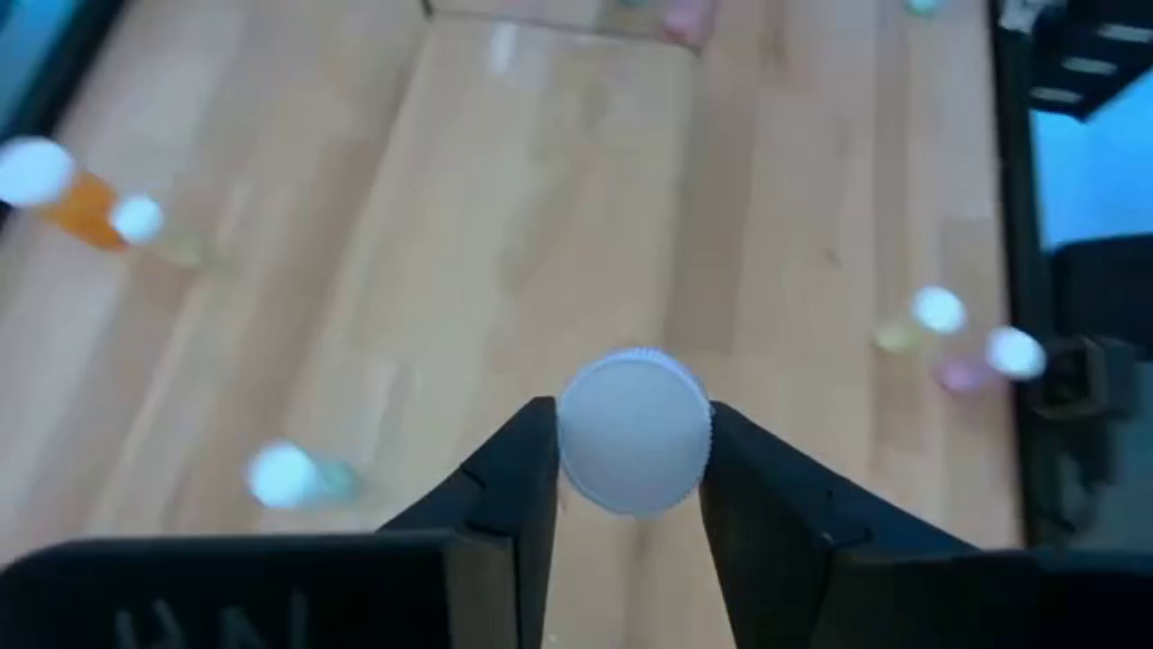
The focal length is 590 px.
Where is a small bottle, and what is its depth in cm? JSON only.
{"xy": [42, 191], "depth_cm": 35.0}
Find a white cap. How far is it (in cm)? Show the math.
Position in the image: (635, 411)
Opposite edges: (635, 348), (635, 514)
Size in the image = 514 - 348 = 166 px
Physical size ≈ 2.7 cm
Depth = focal length · physical size / size in the image = 590 · 2.7 / 166 = 9.6 cm
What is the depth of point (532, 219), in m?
0.37
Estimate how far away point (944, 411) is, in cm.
38.1
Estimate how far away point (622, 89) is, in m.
0.40
